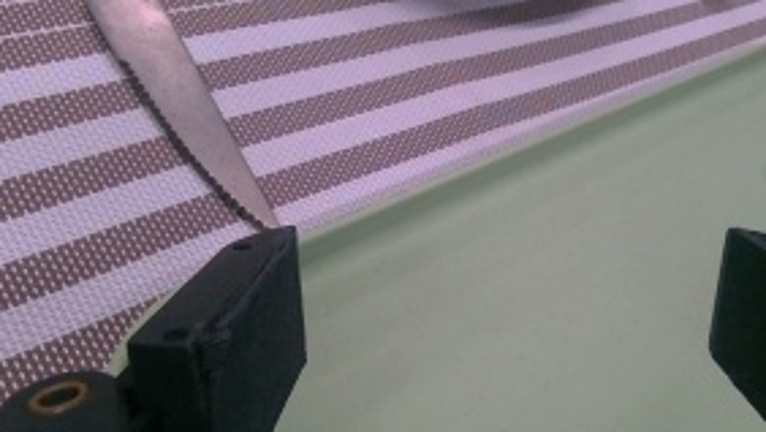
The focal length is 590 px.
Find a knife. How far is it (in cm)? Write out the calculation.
Pixel: (177, 80)
Opposite edges: (147, 97), (197, 69)
Size in the image = √((197 - 147)² + (97 - 69)²) = 57 px
Actual size ≈ 1.8 cm
Depth = focal length · actual size / size in the image = 590 · 1.8 / 57 = 18.6 cm
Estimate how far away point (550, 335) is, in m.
0.180
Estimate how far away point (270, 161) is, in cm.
17.7
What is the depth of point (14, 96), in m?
0.159
